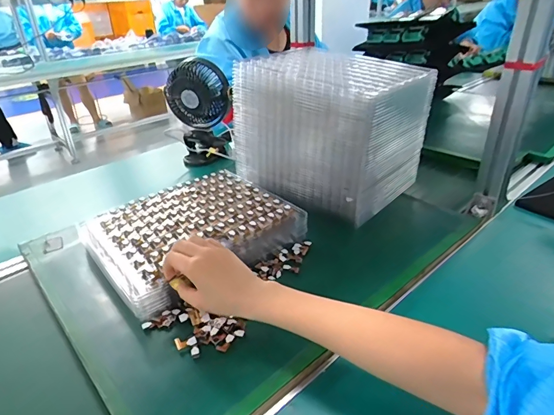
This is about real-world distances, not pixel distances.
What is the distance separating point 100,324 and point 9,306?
22.3 centimetres

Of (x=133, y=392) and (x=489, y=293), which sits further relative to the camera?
(x=489, y=293)

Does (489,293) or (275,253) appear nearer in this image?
(275,253)

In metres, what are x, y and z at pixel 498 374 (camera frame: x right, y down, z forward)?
(0.163, 0.123, 0.294)

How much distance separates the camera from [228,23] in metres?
1.220

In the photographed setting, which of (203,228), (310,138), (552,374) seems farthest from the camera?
(310,138)

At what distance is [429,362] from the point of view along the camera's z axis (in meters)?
0.341

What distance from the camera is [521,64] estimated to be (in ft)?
1.873

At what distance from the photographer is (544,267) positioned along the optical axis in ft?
2.162

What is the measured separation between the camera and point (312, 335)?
0.393 m

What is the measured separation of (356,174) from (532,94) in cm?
96.1

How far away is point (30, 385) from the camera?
549 millimetres

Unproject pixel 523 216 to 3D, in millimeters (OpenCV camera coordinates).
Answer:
(430, 16, 700)

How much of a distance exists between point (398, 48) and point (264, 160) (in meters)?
0.884

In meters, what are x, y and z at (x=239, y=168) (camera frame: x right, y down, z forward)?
(-0.078, -0.081, 0.796)

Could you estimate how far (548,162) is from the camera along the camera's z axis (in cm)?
87.5

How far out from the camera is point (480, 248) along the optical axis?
0.719 metres

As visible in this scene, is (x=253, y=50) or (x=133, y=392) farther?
(x=253, y=50)

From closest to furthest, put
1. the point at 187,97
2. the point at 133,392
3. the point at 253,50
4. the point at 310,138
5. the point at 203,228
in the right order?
the point at 133,392 → the point at 203,228 → the point at 310,138 → the point at 187,97 → the point at 253,50

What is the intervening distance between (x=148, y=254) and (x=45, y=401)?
276 millimetres

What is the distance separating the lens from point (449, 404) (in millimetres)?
336

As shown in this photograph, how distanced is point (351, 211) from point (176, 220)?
0.280 meters

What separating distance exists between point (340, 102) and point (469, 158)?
0.464m
